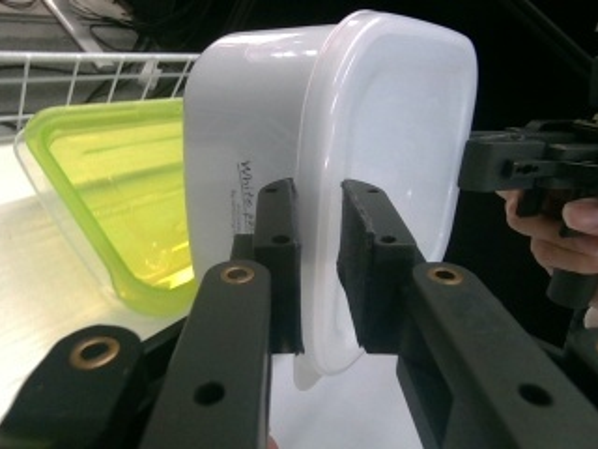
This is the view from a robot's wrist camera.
Would pixel [408, 300] be more than 3cm from the camera in this shot? True or false? Answer: true
Can you tell me whether pixel [2, 19] or pixel [374, 333] is closer to the camera? Answer: The closer one is pixel [374, 333].
Estimate the true distance between pixel [81, 259] and pixel [408, 300]. No need to be exact. Answer: It's about 18cm.
